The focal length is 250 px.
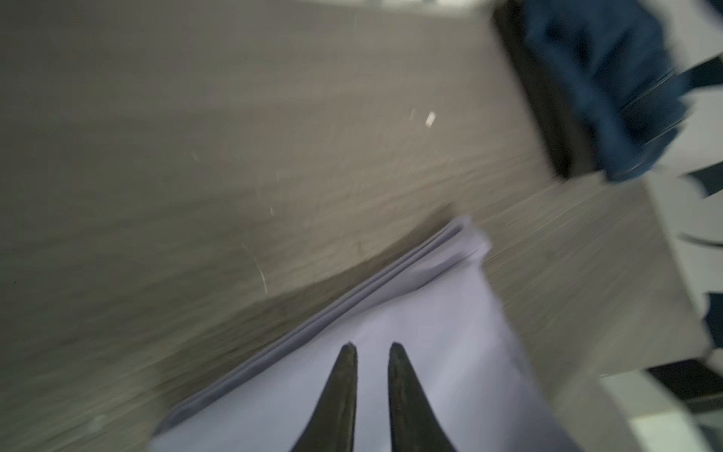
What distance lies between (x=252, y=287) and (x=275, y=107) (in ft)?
0.355

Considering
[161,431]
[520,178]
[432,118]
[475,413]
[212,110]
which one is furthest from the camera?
[520,178]

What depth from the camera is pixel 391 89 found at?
0.214 meters

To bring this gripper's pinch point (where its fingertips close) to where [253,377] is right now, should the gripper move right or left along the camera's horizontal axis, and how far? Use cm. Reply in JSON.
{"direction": "left", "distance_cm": 6.1}

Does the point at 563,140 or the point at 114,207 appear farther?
the point at 563,140

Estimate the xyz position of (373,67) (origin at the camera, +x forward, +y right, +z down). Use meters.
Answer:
(0.211, 0.003, -0.116)

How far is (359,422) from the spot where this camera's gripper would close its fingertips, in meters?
0.082

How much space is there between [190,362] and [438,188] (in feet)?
0.636

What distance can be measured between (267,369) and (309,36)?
21.1cm

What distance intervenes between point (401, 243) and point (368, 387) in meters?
0.089

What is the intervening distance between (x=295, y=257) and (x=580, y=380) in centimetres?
29.0

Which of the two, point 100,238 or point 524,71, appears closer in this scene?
point 100,238

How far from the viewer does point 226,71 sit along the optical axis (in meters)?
0.160

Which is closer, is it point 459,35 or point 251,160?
point 251,160

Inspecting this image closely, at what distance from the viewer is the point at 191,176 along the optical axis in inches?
5.54

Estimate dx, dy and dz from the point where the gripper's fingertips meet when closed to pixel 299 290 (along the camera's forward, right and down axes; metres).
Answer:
(0.058, -0.042, -0.009)

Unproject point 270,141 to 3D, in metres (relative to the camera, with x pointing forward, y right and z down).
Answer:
(0.163, -0.065, -0.045)

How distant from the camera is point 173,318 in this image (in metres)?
0.125

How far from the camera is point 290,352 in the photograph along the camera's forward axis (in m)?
0.144

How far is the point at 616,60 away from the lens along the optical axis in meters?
0.253

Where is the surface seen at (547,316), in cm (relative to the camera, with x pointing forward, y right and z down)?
(24.1, 16.8, 9.0)

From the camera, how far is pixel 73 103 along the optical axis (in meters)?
0.126

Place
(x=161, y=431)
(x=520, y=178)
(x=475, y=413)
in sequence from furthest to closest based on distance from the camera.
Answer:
(x=520, y=178) → (x=475, y=413) → (x=161, y=431)

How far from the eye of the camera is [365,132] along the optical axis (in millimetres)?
195

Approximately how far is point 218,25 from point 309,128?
8.2 cm

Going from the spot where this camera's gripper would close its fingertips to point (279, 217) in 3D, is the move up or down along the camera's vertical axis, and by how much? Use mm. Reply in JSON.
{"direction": "up", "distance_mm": 50}

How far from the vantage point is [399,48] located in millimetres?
228
